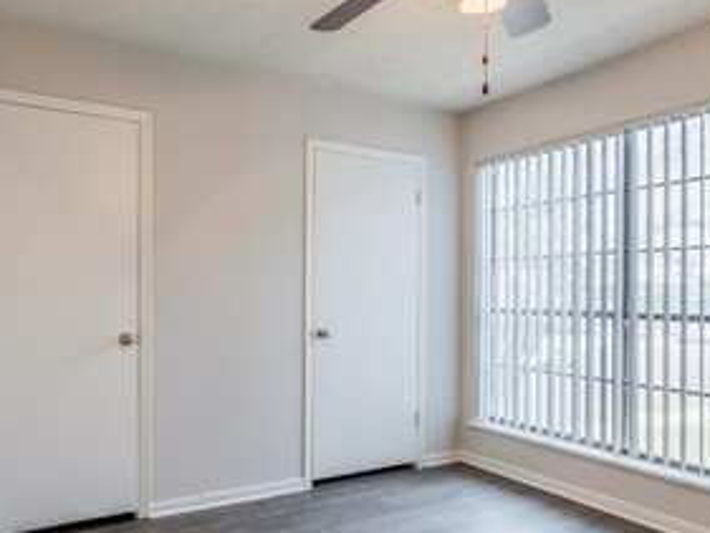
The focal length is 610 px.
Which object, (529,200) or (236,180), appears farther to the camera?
(529,200)

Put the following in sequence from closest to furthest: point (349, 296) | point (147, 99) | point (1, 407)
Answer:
point (1, 407), point (147, 99), point (349, 296)

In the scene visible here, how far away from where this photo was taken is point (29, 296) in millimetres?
2657

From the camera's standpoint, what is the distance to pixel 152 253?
3.01 meters

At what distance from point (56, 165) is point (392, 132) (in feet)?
6.86

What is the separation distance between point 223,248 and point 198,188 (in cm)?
35

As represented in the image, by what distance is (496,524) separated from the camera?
3108mm

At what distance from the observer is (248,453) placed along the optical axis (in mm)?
3294

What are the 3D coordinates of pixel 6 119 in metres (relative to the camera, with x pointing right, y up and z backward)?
(-1.61, 0.67, -2.63)

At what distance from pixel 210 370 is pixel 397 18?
1.96 metres

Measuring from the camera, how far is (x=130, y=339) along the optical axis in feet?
9.59

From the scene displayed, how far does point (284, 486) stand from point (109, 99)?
2286mm

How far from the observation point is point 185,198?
3.14 meters

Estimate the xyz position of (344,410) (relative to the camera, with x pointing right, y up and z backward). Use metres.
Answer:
(-0.10, -0.89, -3.71)

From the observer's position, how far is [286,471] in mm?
3431

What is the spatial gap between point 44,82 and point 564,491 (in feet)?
11.5

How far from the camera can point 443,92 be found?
3922 mm

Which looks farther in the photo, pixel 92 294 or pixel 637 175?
pixel 637 175

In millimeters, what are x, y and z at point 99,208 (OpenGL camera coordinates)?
(-1274, 279, -2864)

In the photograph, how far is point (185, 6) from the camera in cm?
265

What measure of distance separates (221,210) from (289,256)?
1.60 ft

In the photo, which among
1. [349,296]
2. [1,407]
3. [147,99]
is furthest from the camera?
[349,296]

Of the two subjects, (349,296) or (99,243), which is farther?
(349,296)
